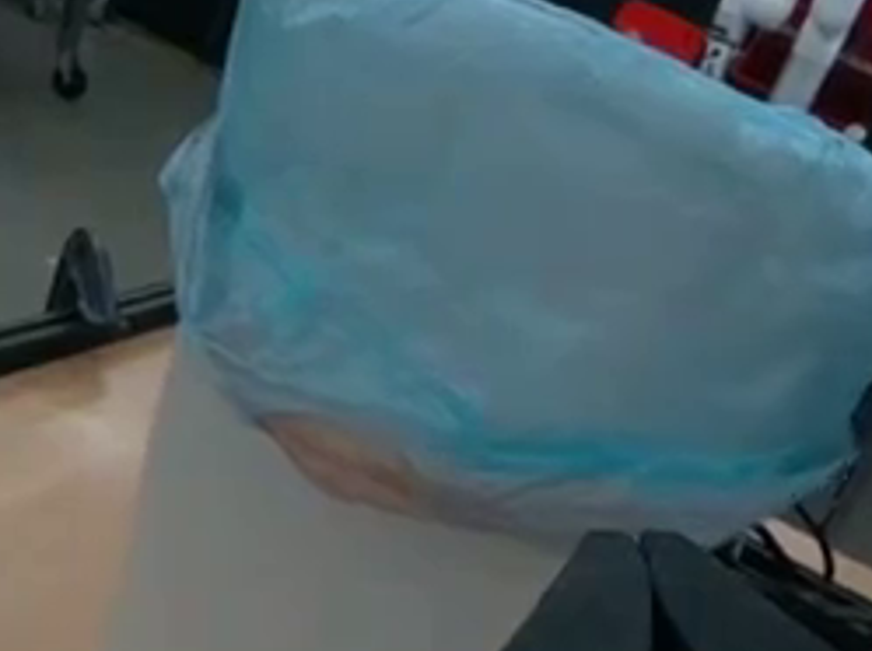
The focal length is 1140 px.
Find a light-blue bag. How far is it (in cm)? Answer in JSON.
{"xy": [544, 260], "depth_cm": 28.0}
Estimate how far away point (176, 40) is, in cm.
481.3
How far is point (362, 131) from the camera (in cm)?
27.8
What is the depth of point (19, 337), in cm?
61.0
